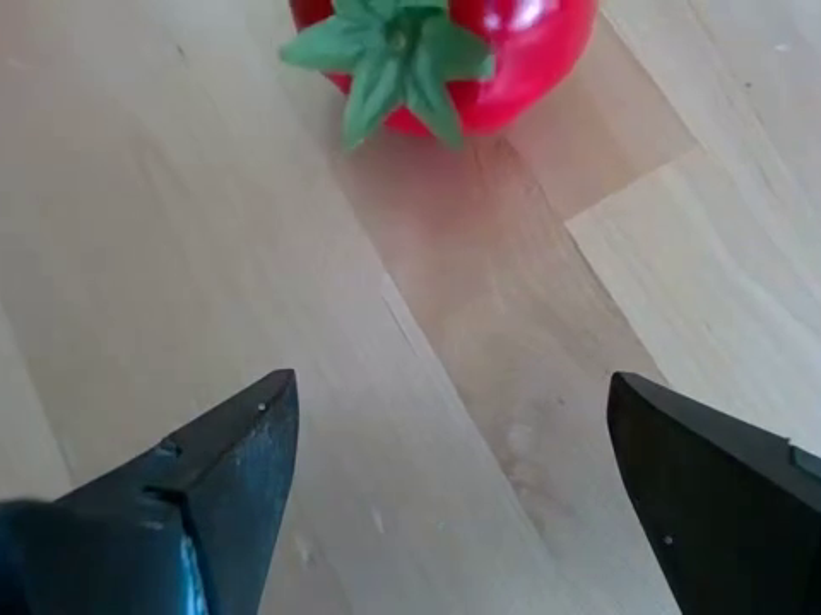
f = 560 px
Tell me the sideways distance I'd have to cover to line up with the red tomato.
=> 0.016 metres right
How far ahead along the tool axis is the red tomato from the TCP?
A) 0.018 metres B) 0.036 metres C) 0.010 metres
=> B)
